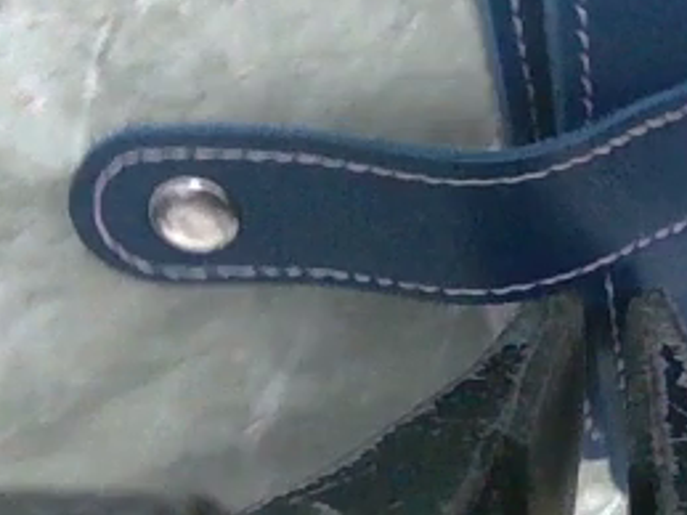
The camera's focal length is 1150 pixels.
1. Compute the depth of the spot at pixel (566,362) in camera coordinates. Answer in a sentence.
The estimated depth of the spot at pixel (566,362) from the camera is 125mm.
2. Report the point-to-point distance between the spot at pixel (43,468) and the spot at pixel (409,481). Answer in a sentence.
The Euclidean distance from the spot at pixel (43,468) to the spot at pixel (409,481) measures 76mm.
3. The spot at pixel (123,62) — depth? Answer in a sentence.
In camera coordinates, the spot at pixel (123,62) has a depth of 136mm.
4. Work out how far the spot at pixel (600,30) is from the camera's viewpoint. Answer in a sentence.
The spot at pixel (600,30) appears at a camera distance of 135mm.
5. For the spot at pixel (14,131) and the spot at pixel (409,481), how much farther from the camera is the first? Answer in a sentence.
With the spot at pixel (409,481) set to zero depth, the spot at pixel (14,131) sits at 50mm.
